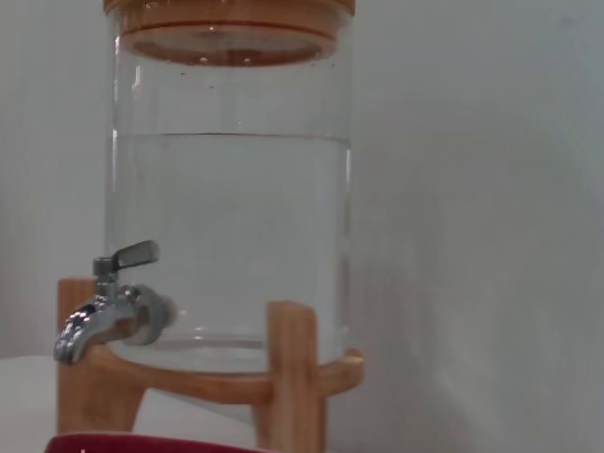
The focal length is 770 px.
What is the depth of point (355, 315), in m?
0.600
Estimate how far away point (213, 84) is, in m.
0.427
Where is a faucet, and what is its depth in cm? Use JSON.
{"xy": [132, 313], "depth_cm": 41.9}
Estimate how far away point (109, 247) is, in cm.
45.6
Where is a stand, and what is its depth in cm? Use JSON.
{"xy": [100, 390], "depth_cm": 48.6}
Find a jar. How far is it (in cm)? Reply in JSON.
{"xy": [231, 68], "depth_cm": 42.6}
